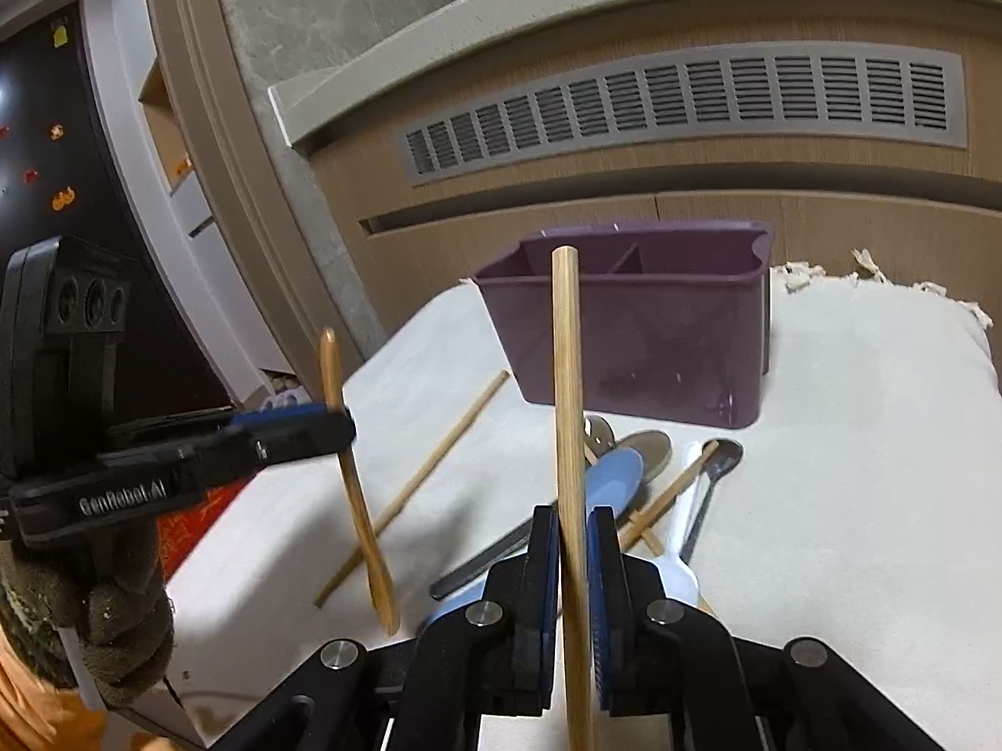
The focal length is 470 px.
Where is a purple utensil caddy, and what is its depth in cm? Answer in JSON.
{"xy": [673, 296], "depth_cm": 24.3}
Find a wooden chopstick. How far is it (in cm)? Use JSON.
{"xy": [460, 427], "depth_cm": 35.2}
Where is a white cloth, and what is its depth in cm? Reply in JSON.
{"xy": [869, 524], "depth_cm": 20.5}
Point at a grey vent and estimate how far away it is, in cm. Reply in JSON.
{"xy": [749, 89], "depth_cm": 30.1}
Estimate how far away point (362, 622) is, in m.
0.235
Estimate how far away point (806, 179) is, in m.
0.336
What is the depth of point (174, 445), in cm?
10.8
